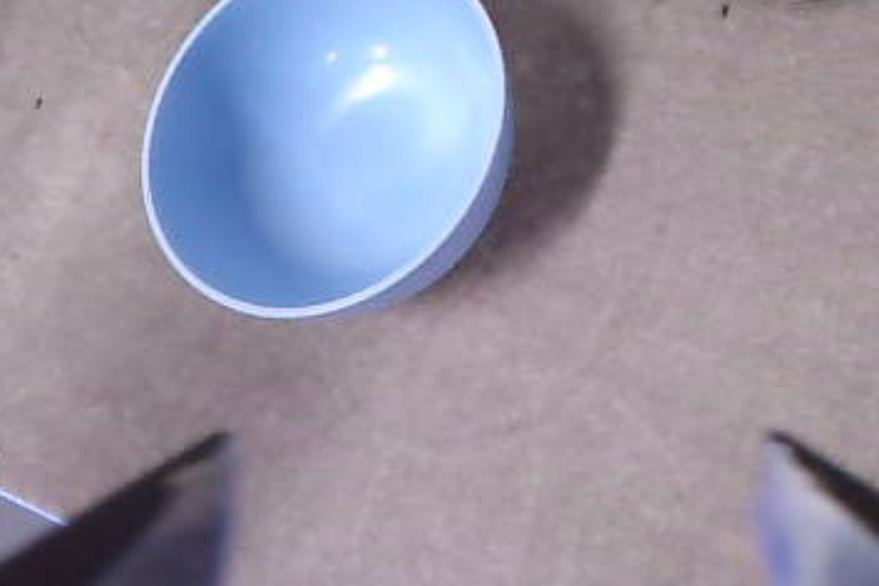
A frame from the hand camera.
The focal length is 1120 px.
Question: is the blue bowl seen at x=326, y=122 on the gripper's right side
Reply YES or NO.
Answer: NO.

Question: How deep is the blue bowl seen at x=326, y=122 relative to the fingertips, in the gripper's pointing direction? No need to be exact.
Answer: ~31 centimeters.

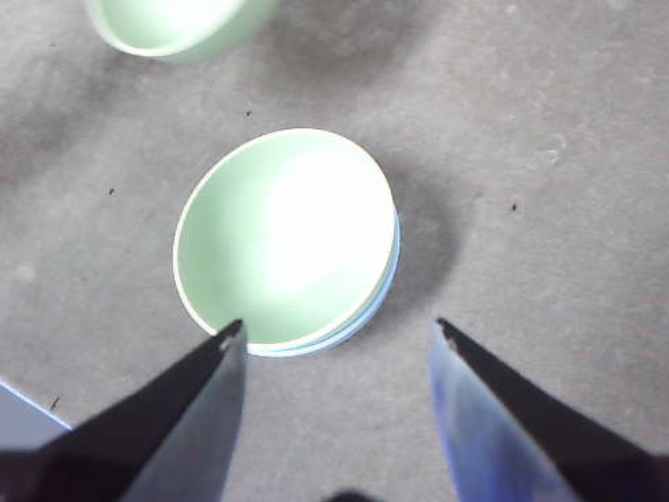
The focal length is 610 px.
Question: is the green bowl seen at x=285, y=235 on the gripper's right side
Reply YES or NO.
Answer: NO.

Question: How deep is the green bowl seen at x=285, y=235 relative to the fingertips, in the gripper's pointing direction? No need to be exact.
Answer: ~26 centimeters.

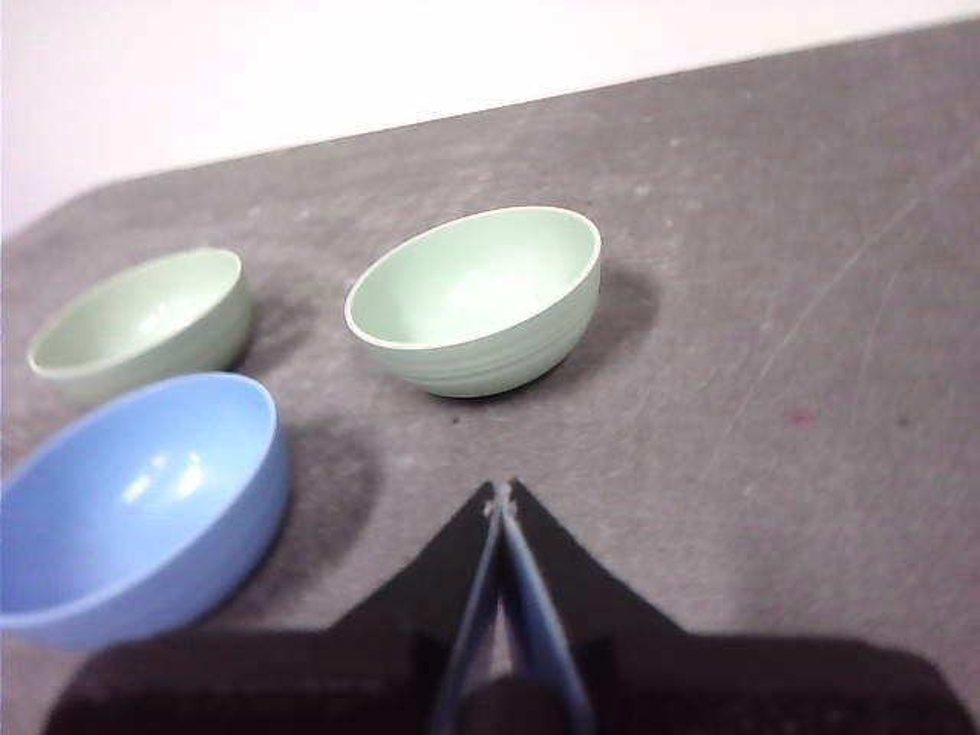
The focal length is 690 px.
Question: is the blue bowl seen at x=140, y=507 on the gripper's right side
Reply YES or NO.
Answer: NO.

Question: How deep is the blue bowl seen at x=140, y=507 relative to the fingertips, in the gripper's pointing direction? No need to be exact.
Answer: ~18 centimeters.

